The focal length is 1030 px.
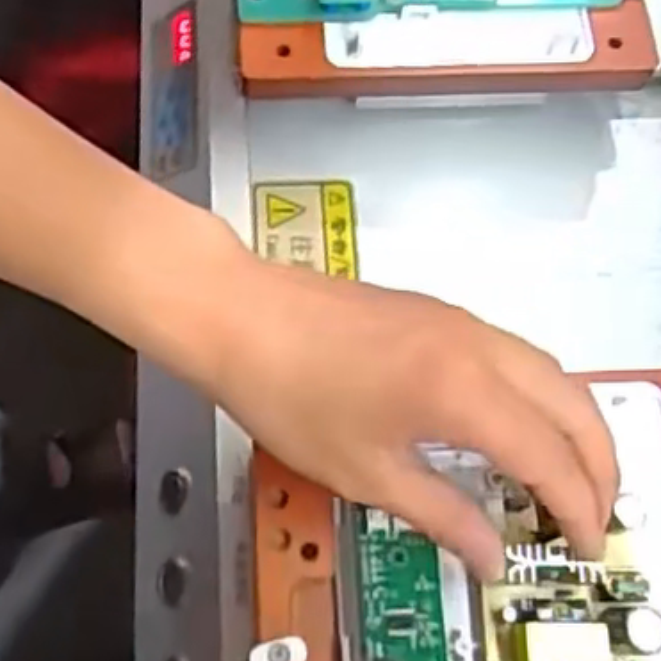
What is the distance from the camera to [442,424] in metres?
0.344

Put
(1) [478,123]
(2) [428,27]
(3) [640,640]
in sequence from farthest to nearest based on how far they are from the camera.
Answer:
(1) [478,123] → (2) [428,27] → (3) [640,640]

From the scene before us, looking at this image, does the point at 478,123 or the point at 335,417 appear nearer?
the point at 335,417

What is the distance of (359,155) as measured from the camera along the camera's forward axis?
0.546 meters

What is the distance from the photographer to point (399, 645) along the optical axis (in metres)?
0.392

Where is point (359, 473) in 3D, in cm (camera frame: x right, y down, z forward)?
(0.9, 4.6, 35.7)

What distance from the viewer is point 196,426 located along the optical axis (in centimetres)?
49.4

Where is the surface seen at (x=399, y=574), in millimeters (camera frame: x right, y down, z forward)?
(25, 88, 399)

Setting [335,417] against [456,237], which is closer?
[335,417]

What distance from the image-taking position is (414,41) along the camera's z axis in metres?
0.481

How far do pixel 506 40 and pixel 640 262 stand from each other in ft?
0.431

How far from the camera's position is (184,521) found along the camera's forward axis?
49.1 cm

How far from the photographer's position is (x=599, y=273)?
0.523 meters

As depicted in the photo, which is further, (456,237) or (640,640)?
(456,237)

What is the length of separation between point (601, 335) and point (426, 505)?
0.185m

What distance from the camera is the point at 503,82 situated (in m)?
0.488

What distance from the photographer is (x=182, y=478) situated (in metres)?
0.494

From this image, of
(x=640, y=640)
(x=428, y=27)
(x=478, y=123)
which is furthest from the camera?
(x=478, y=123)

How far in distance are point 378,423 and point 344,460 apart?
1.9cm

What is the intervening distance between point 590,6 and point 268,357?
26.0cm

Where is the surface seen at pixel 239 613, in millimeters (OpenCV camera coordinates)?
(-40, 120, 468)

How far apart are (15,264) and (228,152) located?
0.691ft

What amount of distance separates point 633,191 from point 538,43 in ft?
0.328
